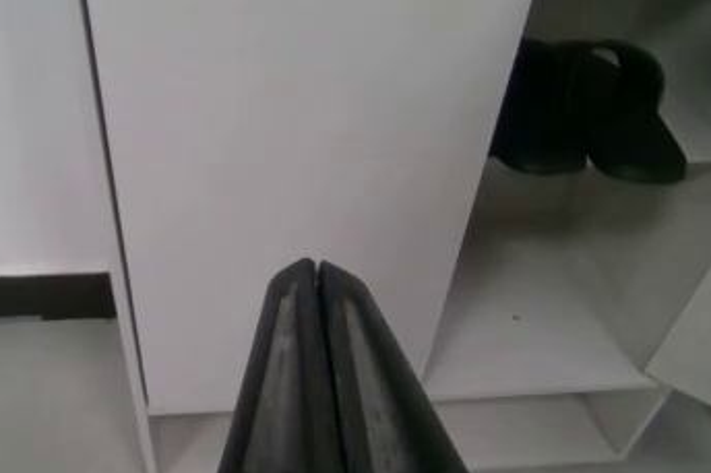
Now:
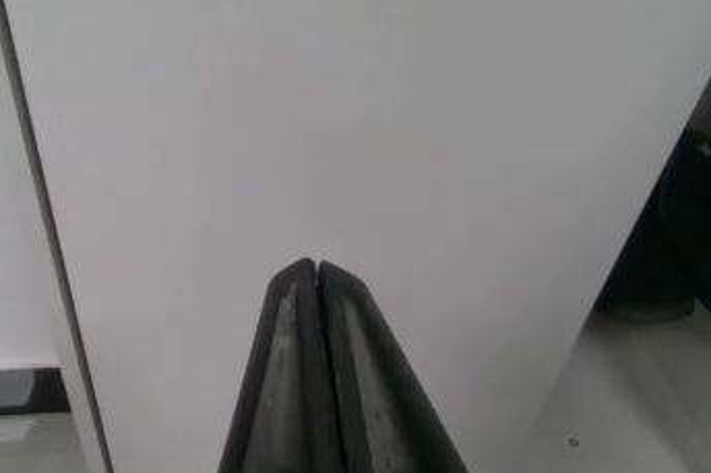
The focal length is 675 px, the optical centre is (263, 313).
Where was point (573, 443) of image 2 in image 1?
[510, 318]
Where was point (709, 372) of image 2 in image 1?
[625, 255]
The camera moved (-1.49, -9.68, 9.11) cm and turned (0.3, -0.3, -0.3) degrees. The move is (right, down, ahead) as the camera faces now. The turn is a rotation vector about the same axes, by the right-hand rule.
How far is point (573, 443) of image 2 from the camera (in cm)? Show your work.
Match in image 1: (510, 318)
Lens distortion: small
Without the rotation = (510, 318) rotated by (-0.3, 0.3, 0.3) degrees = (514, 323)
Disparity in y = 323 - 443 = -120 px
Pixels from centre = 323 - 313 = 10 px
Depth = (focal length * move down - pixels from centre * move ahead) / disparity = (675 * (-9.68) - 10 * 9.11) / (-120) = (-6534 - 91.1) / (-120) = -6625.1 / (-120) = 55.2 cm
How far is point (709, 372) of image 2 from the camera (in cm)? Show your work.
Match in image 1: (625, 255)
Lens distortion: small
Without the rotation = (625, 255) rotated by (-0.3, 0.3, 0.3) degrees = (630, 260)
Disparity in y = 260 - 372 = -112 px
Pixels from centre = 260 - 313 = -53 px
Depth = (focal length * move down - pixels from centre * move ahead) / disparity = (675 * (-9.68) - (-53) * 9.11) / (-112) = (-6534 - (-482.83)) / (-112) = -6051.17 / (-112) = 54.0 cm
